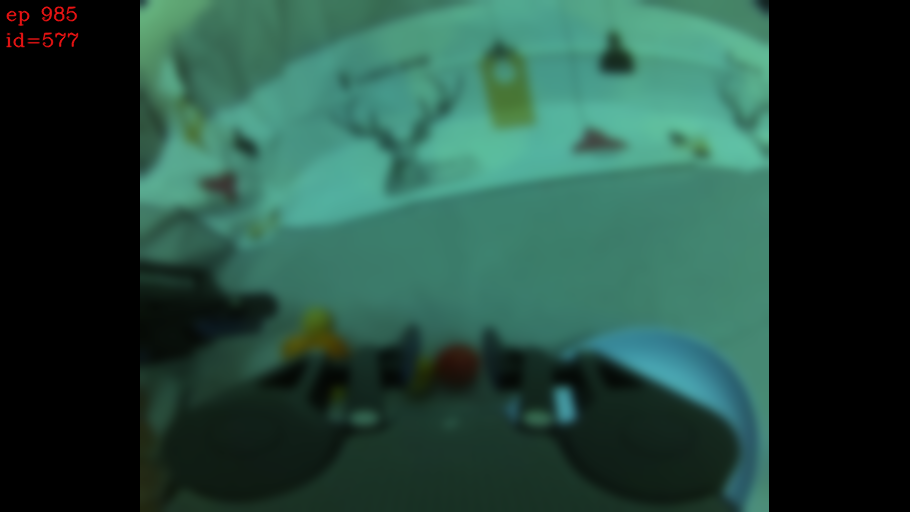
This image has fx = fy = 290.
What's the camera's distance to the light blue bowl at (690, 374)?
14.1 centimeters
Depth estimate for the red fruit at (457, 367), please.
18.9 centimeters
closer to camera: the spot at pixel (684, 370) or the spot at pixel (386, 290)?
the spot at pixel (684, 370)
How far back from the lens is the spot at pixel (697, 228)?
21.4 centimeters
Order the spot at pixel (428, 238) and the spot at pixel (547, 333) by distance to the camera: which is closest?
the spot at pixel (547, 333)
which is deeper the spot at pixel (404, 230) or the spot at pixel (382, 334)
the spot at pixel (404, 230)
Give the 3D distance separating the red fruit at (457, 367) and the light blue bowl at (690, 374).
16.7 centimeters
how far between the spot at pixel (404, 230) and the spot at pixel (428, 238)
3.2 centimeters
